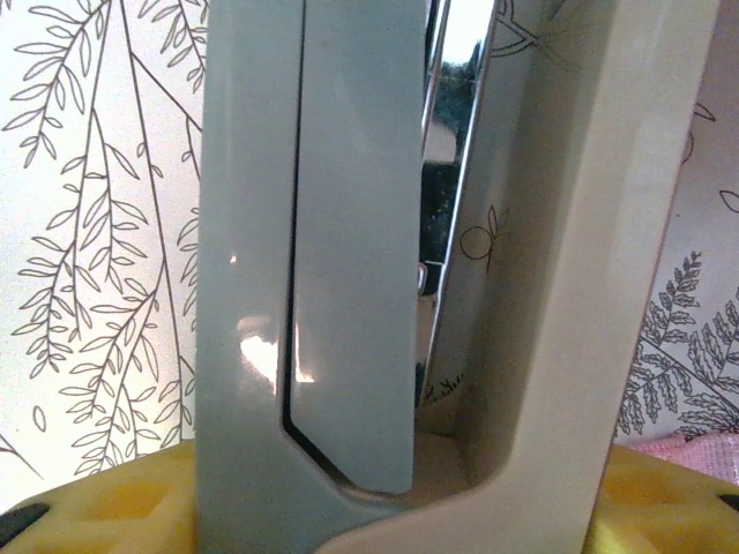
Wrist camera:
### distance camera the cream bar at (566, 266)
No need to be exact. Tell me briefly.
Close to 5 centimetres.

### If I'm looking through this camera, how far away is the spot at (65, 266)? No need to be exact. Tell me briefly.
9 centimetres.

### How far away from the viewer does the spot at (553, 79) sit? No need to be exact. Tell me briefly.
Around 7 centimetres.

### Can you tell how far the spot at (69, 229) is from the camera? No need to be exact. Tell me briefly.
9 centimetres or so.

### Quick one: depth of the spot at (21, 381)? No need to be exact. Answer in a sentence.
The depth is 10 centimetres.

